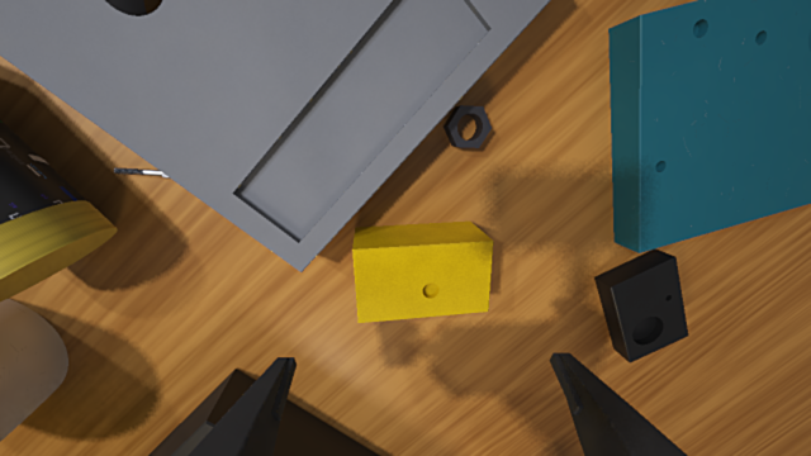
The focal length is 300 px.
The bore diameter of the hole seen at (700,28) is 0.8 centimetres.
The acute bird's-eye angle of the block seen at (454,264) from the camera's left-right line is 1°.
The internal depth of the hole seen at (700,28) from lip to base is 0.4 centimetres.
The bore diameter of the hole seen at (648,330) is 2.1 centimetres.
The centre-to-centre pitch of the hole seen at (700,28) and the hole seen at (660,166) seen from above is 6.2 centimetres.
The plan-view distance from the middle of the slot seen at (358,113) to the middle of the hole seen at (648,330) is 22.0 centimetres.
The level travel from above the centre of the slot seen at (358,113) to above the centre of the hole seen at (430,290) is 8.5 centimetres.
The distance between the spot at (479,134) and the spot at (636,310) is 15.0 centimetres.
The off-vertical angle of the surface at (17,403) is 4°.
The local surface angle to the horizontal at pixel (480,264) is 0°.
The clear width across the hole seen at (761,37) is 0.6 centimetres.
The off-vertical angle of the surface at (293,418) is 0°.
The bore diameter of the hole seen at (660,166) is 0.6 centimetres.
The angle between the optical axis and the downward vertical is 19°.
